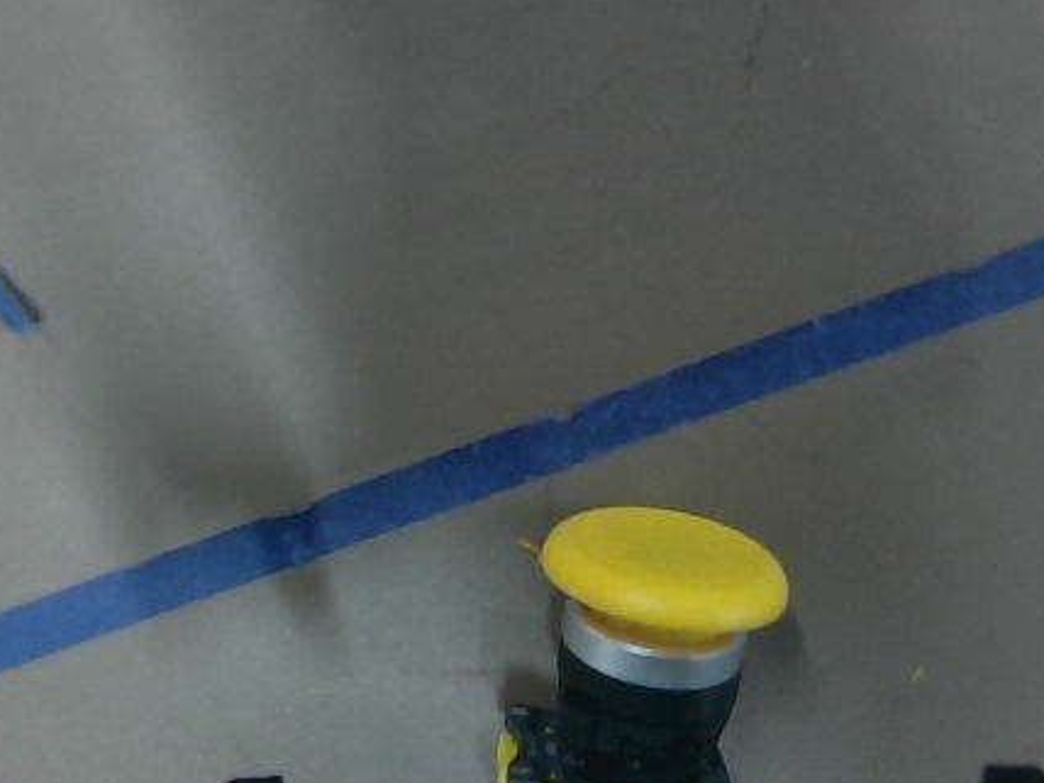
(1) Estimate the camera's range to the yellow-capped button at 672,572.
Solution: 160 mm
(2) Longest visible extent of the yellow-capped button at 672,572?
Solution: 35 mm
